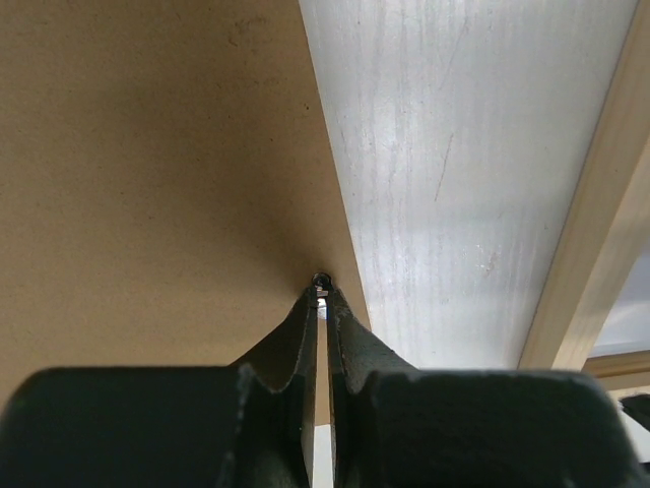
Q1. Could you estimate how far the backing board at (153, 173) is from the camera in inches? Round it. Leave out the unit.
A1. 5

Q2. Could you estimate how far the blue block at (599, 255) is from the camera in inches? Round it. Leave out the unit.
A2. Not visible

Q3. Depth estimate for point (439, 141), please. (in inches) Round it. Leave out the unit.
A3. 5

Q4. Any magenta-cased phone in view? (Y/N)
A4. N

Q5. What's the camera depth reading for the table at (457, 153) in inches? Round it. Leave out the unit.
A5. 5

